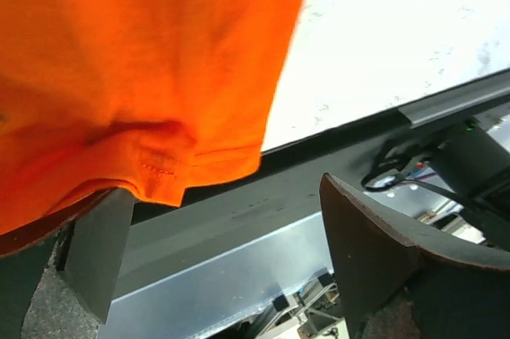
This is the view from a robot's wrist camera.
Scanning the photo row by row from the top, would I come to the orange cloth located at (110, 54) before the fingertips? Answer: Yes.
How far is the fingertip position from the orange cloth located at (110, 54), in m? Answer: Measured from the fingertips, the orange cloth located at (110, 54) is 0.068 metres away.
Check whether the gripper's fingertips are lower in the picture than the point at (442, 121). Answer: Yes.
